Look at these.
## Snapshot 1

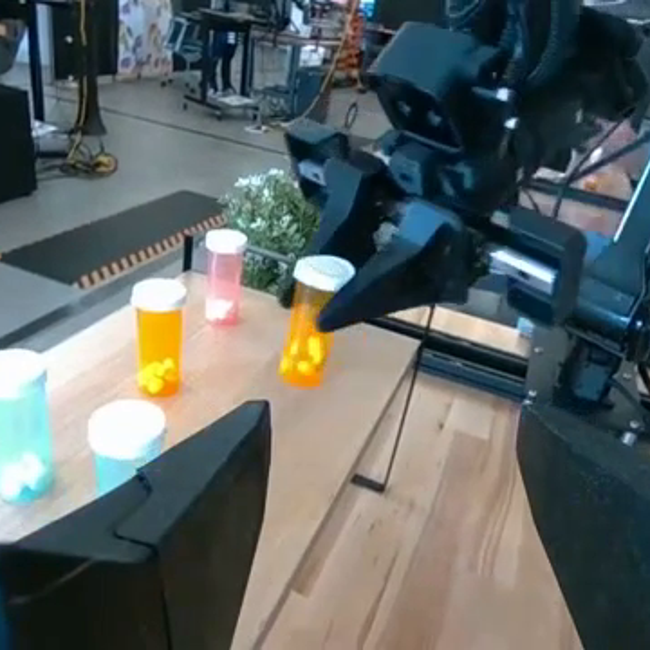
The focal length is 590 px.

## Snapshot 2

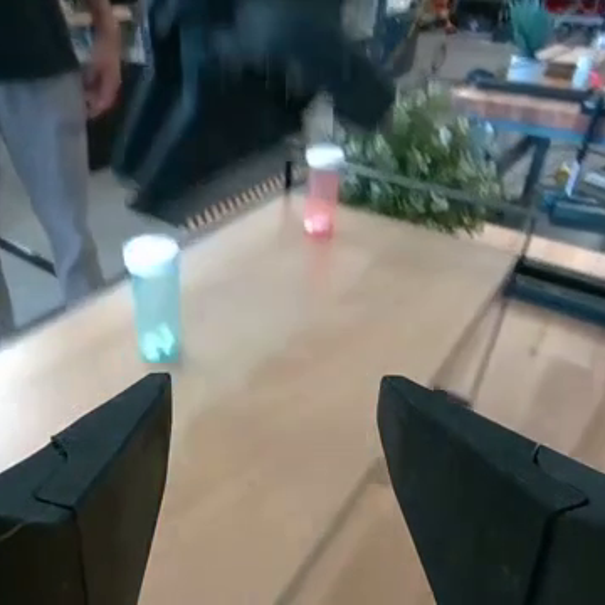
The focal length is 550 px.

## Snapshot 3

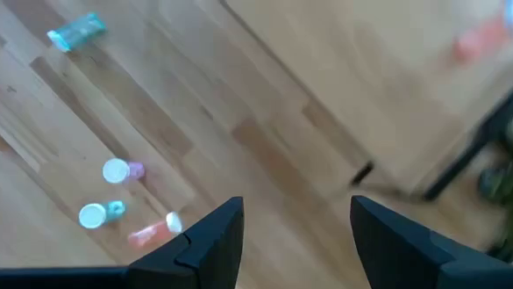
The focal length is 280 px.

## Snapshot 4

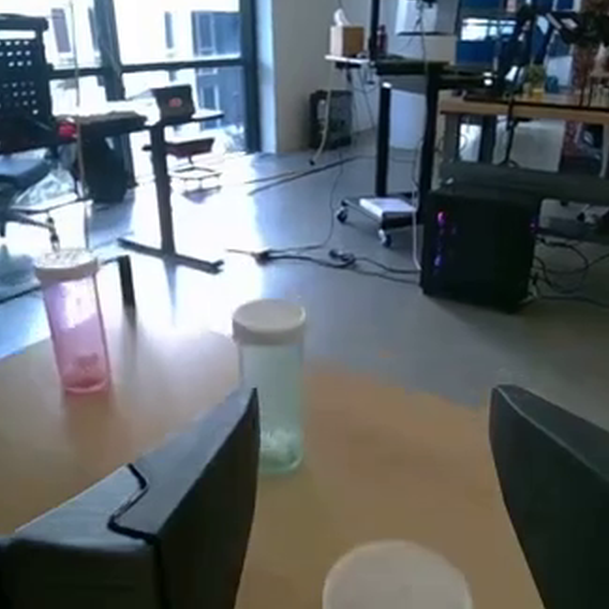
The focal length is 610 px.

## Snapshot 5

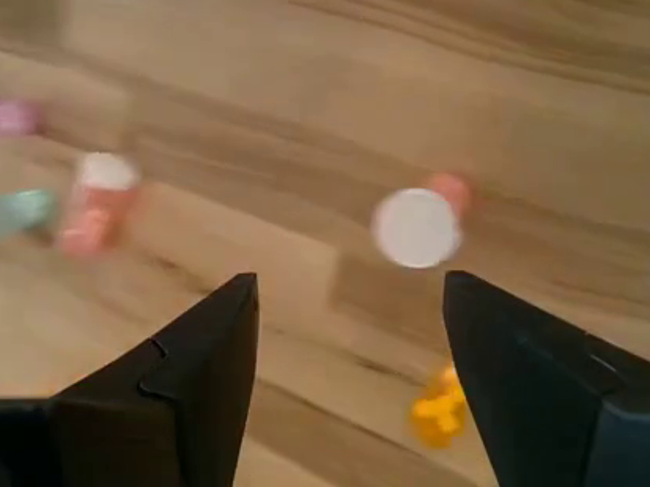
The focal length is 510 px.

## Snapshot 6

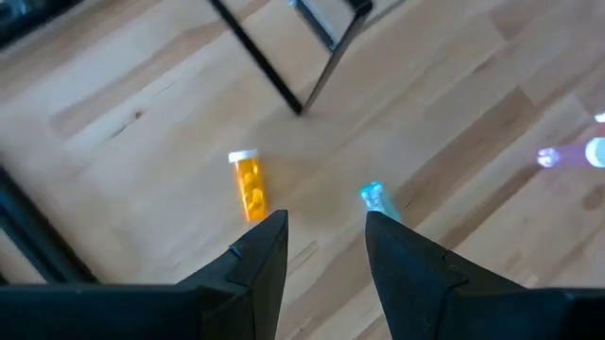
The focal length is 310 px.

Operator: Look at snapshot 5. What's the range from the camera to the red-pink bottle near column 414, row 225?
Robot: 17.3 centimeters, roughly.
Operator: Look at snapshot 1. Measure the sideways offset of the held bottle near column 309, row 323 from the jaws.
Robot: 3.2 centimeters left, more or less.
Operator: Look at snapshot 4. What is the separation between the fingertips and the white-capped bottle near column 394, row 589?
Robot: 3.3 centimeters.
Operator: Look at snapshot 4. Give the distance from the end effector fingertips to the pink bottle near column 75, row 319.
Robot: roughly 20.2 centimeters
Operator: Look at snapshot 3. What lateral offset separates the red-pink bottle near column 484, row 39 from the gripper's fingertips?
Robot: I'd say 18.2 centimeters right.
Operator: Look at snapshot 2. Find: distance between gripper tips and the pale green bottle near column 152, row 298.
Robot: Distance is 16.5 centimeters.
